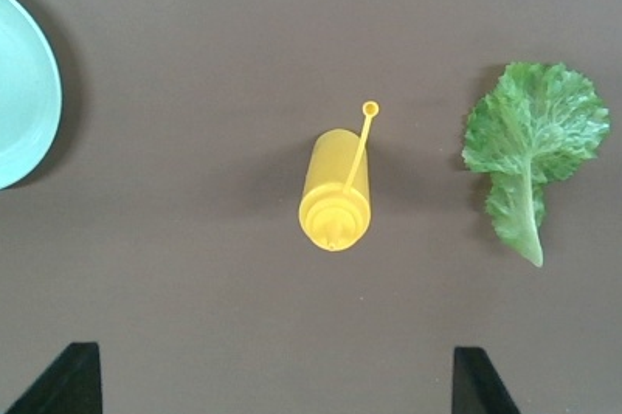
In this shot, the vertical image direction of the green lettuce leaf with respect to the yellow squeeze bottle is up.
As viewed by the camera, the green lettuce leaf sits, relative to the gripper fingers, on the right.
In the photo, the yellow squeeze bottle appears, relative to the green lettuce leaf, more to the left.
